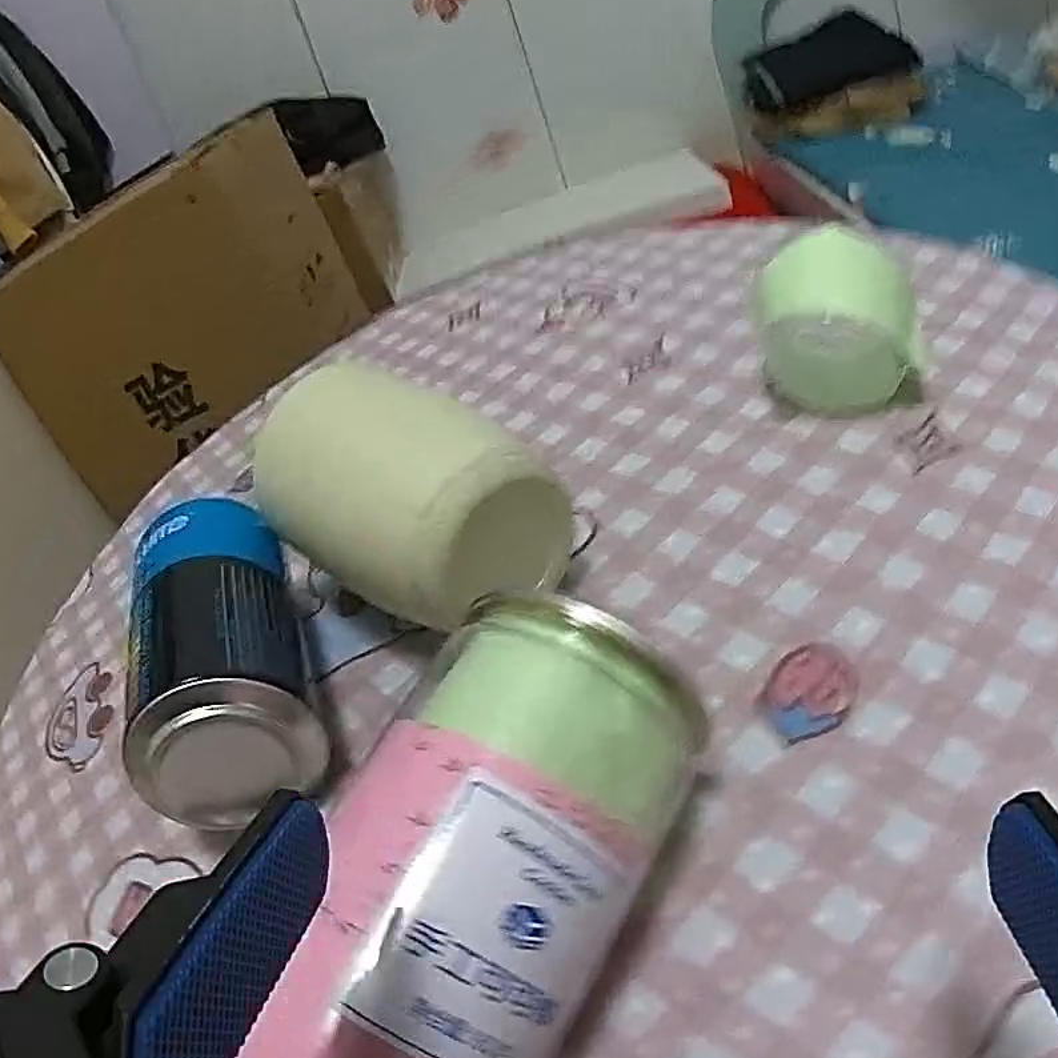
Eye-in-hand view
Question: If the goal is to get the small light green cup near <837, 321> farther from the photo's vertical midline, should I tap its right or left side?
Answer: left

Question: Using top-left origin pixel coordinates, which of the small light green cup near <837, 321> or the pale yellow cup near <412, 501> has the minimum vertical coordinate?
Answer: the small light green cup

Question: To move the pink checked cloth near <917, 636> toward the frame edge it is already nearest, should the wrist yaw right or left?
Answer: left

